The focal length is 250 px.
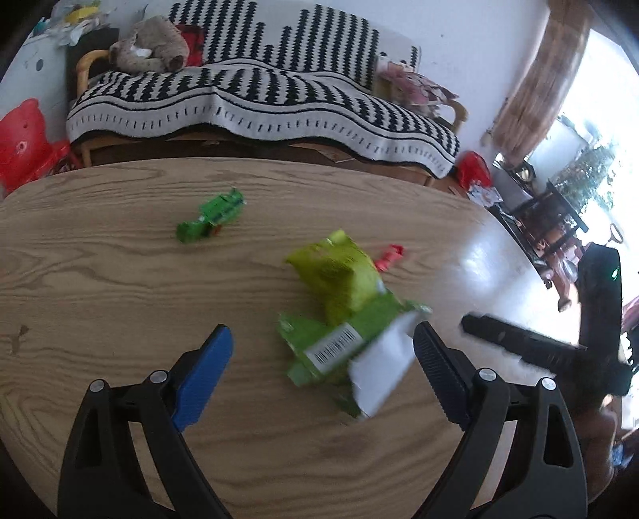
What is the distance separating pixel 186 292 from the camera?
0.186 m

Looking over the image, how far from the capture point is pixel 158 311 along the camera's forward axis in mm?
166

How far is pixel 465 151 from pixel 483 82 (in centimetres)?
74.9

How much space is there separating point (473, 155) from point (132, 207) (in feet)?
8.295

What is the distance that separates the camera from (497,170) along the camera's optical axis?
210.0cm

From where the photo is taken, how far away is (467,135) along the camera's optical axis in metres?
1.757

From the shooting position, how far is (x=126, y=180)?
246 mm

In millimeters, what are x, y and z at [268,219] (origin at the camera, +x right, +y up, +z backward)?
(-59, 43, -271)

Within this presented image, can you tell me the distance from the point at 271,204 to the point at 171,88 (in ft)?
2.250

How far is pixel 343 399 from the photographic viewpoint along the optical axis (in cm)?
16.5

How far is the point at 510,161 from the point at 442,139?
168.3 cm

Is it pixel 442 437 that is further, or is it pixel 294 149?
pixel 294 149

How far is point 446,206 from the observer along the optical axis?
1.469 feet

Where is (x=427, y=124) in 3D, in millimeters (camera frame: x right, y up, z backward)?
(467, 586, -889)

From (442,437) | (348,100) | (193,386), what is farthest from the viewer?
(348,100)

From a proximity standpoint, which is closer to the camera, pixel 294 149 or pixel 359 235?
pixel 359 235

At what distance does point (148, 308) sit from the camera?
164 millimetres

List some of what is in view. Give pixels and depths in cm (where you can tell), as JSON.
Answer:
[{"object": "wooden table", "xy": [100, 288]}, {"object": "barcode", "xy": [334, 347], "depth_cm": 16.4}, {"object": "yellow-green snack bag", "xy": [340, 280], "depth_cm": 18.5}, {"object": "small green wrapper", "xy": [212, 218], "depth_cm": 20.9}, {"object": "red scrap", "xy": [389, 258], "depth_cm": 27.9}]
